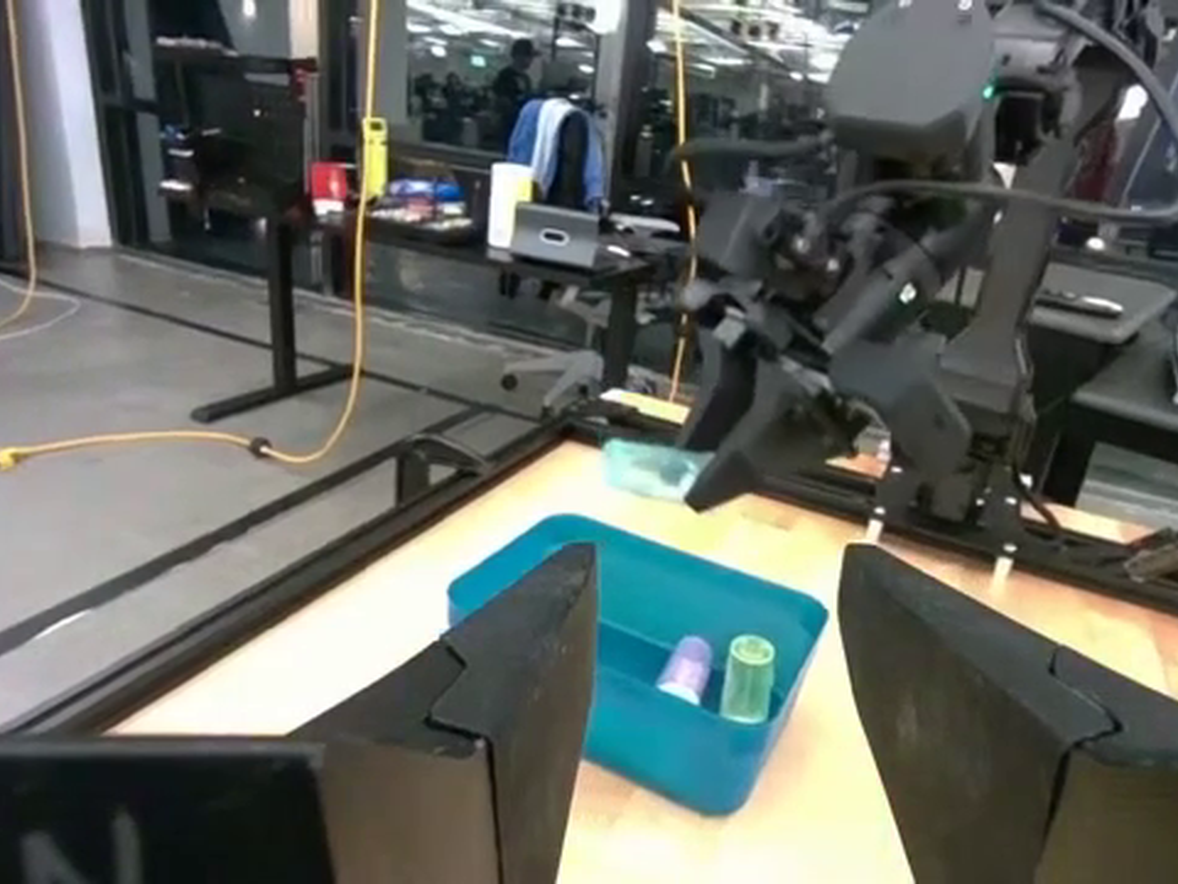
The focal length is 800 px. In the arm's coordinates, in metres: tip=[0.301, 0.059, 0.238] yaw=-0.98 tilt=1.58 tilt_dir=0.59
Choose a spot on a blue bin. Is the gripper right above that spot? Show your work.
Blue bin: at (666, 740)
Spot straight below the gripper: below the picture
Offset right in the picture ≈ 0.034 m
Offset up in the picture ≈ 0.220 m
Picture right, in the arm's axes = (cos(yaw), sin(yaw)) = (cos(-0.98), sin(-0.98)) = (0.557, -0.830)
Picture up, in the arm's axes = (-sin(yaw), cos(yaw)) = (0.830, 0.557)
Move = offset right × picture right + offset up × picture up = 0.034 × (0.557, -0.830) + 0.220 × (0.830, 0.557) = (0.202, 0.094) m
Target = tip + move = (0.301, 0.059) + (0.202, 0.094) = (0.503, 0.153) m
Length of the move = √(0.202² + 0.094²) = 0.223 m
Lined up (within 0.02 m)? 0.223 ≥ 0.02, so no
